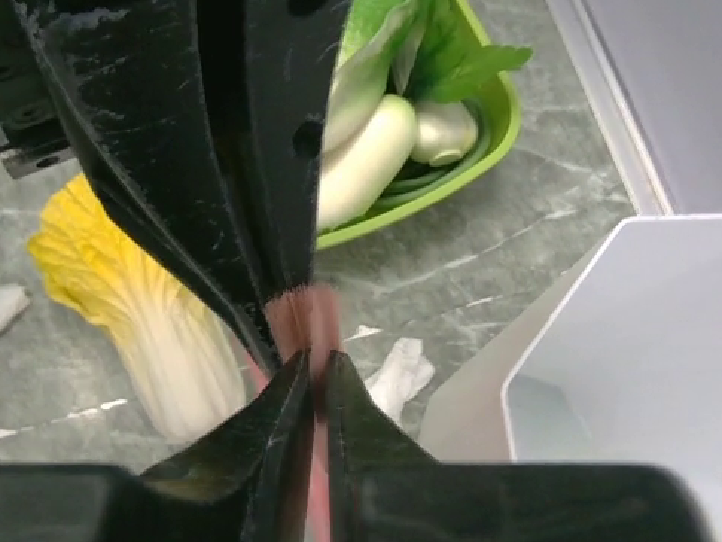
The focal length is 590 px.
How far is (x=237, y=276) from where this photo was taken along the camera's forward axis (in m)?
0.13

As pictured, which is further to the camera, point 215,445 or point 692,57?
point 692,57

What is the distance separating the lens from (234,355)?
462 millimetres

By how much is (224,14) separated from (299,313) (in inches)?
2.86

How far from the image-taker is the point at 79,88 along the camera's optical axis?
0.09 m

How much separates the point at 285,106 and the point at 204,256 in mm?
37

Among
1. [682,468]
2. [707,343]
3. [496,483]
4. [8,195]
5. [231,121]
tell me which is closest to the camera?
[496,483]

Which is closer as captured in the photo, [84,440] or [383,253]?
[84,440]

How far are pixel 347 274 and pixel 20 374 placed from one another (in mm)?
280

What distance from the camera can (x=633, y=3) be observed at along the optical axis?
0.56m

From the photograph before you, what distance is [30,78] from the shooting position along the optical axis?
4.16 inches

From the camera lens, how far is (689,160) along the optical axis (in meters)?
0.54

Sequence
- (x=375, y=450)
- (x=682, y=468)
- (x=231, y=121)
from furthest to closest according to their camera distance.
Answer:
(x=682, y=468)
(x=231, y=121)
(x=375, y=450)

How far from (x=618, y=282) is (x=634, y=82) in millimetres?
376

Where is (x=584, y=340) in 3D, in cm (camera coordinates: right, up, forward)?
(15.0, -4.7, 39.6)

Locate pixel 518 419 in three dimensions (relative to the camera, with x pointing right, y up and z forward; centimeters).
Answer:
(13.3, -12.5, 49.2)

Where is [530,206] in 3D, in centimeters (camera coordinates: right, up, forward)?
(15.9, 6.0, 55.6)

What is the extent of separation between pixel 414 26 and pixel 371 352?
0.857 feet

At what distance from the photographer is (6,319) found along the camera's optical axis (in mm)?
458

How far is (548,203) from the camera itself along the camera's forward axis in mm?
559

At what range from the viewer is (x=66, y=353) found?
464 mm

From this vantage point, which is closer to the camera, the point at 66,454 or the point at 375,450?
the point at 375,450

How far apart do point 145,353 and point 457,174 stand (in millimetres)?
283
